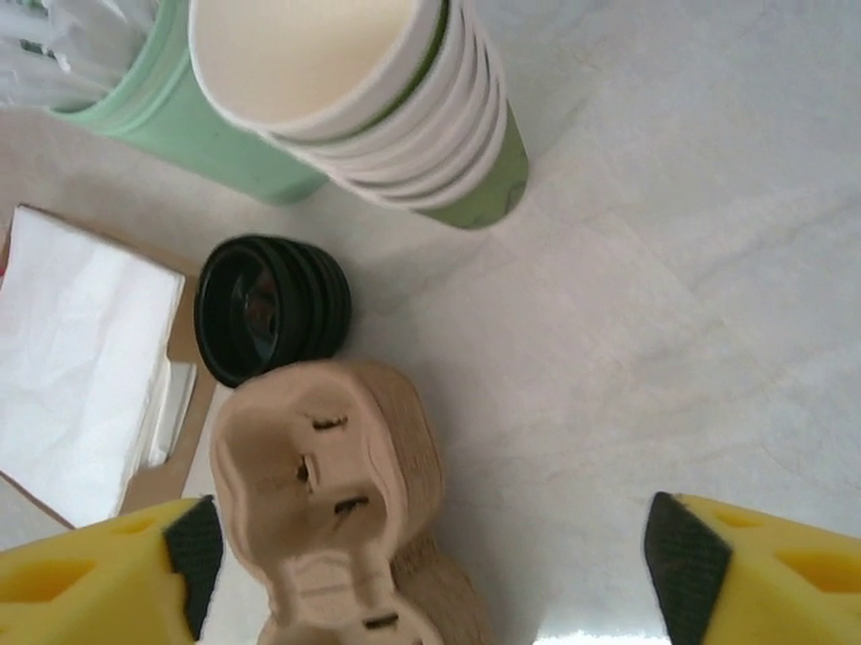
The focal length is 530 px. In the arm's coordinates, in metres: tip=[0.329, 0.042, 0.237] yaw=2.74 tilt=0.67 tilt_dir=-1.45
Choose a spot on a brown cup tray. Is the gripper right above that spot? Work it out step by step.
Brown cup tray: at (330, 470)
Spot straight below the gripper: (578, 424)
Gap right in the picture ≈ -0.131 m
Gap up in the picture ≈ -0.023 m
Picture right, in the arm's axes = (cos(yaw), sin(yaw)) = (cos(2.74), sin(2.74)) = (-0.920, 0.391)
Picture up, in the arm's axes = (-sin(yaw), cos(yaw)) = (-0.391, -0.920)
Move = gap right * picture right + gap up * picture up = -0.131 * (-0.920, 0.391) + (-0.023) * (-0.391, -0.920) = (0.130, -0.030) m
Target = tip + move = (0.329, 0.042) + (0.130, -0.030) = (0.459, 0.012) m
Distance to move = sqrt(0.130^2 + (-0.030)^2) = 0.133 m
Lined up (within 0.02 m)? 0.133 >= 0.02, so no
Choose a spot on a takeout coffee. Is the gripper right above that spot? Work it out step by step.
Takeout coffee: at (474, 188)
Spot straight below the gripper: (578, 424)
Gap right in the picture ≈ -0.031 m
Gap up in the picture ≈ 0.113 m
Picture right, in the arm's axes = (cos(yaw), sin(yaw)) = (cos(2.74), sin(2.74)) = (-0.920, 0.391)
Picture up, in the arm's axes = (-sin(yaw), cos(yaw)) = (-0.391, -0.920)
Move = gap right * picture right + gap up * picture up = -0.031 * (-0.920, 0.391) + 0.113 * (-0.391, -0.920) = (-0.016, -0.116) m
Target = tip + move = (0.329, 0.042) + (-0.016, -0.116) = (0.313, -0.074) m
Distance to move = sqrt((-0.016)^2 + (-0.116)^2) = 0.117 m
Lined up (within 0.02 m)? 0.117 >= 0.02, so no
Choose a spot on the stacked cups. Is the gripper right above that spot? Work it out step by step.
Stacked cups: at (363, 94)
Spot straight below the gripper: (578, 424)
Gap right in the picture ≈ -0.034 m
Gap up in the picture ≈ 0.107 m
Picture right, in the arm's axes = (cos(yaw), sin(yaw)) = (cos(2.74), sin(2.74)) = (-0.920, 0.391)
Picture up, in the arm's axes = (-sin(yaw), cos(yaw)) = (-0.391, -0.920)
Move = gap right * picture right + gap up * picture up = -0.034 * (-0.920, 0.391) + 0.107 * (-0.391, -0.920) = (-0.011, -0.112) m
Target = tip + move = (0.329, 0.042) + (-0.011, -0.112) = (0.318, -0.070) m
Distance to move = sqrt((-0.011)^2 + (-0.112)^2) = 0.113 m
Lined up (within 0.02 m)? 0.113 >= 0.02, so no
